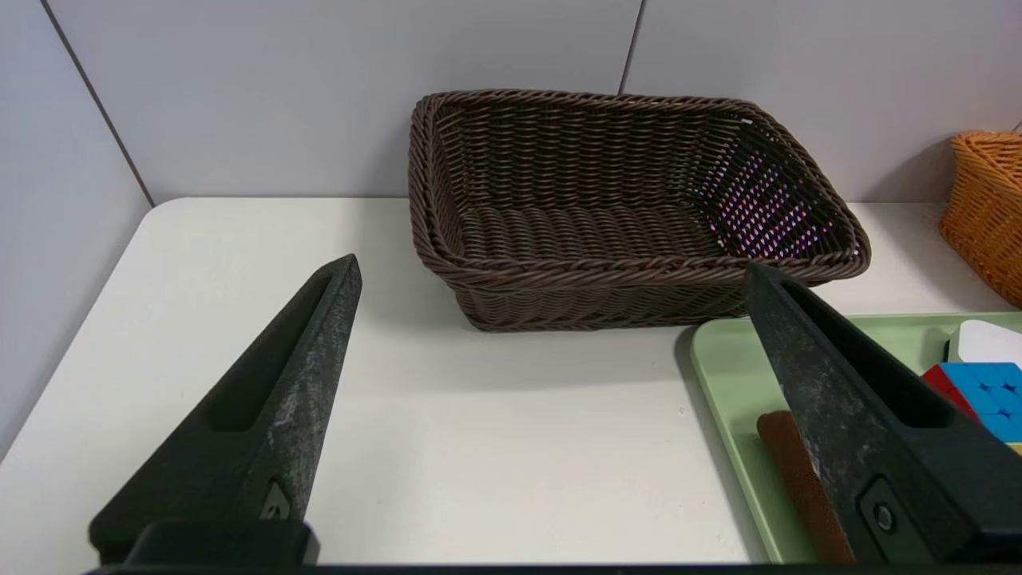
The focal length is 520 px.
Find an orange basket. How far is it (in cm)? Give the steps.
Pixel: (980, 222)
Edges: (980, 132), (980, 275)
Apparent size = 275 − 132 = 143 px
Actual size ≈ 13.5 cm
Depth = focal length × actual size ÷ apparent size = 520 × 13.5 ÷ 143 = 49.1 cm
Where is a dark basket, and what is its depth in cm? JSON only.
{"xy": [601, 202], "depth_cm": 47.6}
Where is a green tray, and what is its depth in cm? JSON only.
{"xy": [729, 358], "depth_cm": 38.0}
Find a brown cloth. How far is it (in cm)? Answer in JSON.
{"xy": [778, 432], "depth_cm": 31.2}
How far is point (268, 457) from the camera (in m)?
0.07
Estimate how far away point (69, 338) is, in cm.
35.0
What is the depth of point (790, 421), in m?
0.31
